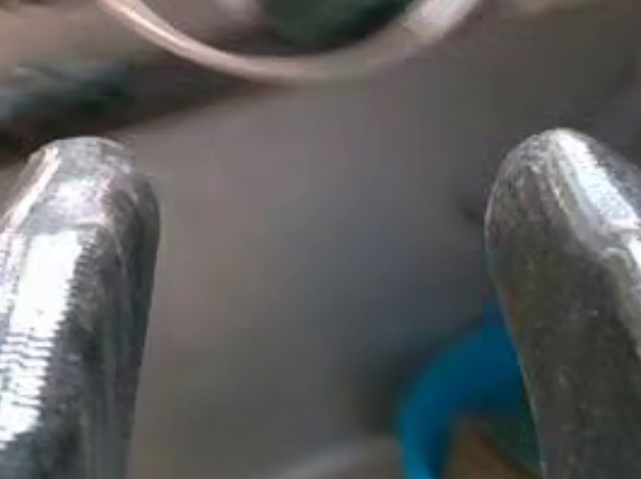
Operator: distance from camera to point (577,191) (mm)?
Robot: I'd say 84 millimeters.
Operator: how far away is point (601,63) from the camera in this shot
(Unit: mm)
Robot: I'd say 487 millimeters.
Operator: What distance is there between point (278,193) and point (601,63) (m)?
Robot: ~0.177 meters
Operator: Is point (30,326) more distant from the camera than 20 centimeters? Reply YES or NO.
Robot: NO
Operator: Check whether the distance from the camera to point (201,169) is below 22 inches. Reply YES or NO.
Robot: YES
